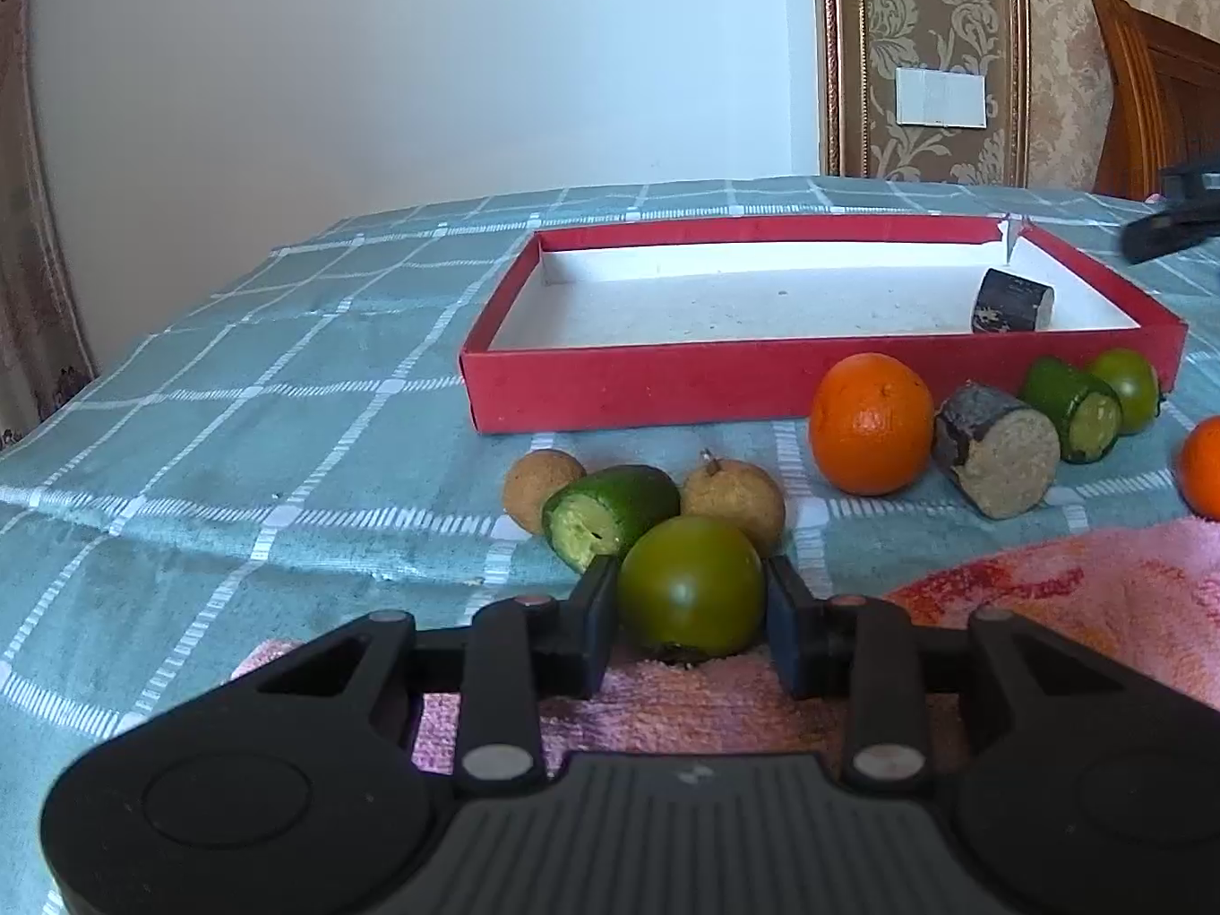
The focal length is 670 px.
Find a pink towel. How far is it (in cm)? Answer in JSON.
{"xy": [1161, 604], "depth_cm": 13.0}
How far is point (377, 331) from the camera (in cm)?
35.5
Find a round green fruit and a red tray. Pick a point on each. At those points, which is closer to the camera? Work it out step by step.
Round green fruit: pixel (692, 597), depth ≈ 13.2 cm
Red tray: pixel (623, 389), depth ≈ 23.5 cm
Compare the depths: 13.2 < 23.5
Closer to the camera: round green fruit
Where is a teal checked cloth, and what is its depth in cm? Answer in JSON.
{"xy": [265, 398], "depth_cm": 28.5}
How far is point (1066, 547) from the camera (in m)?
0.15
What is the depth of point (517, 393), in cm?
23.5
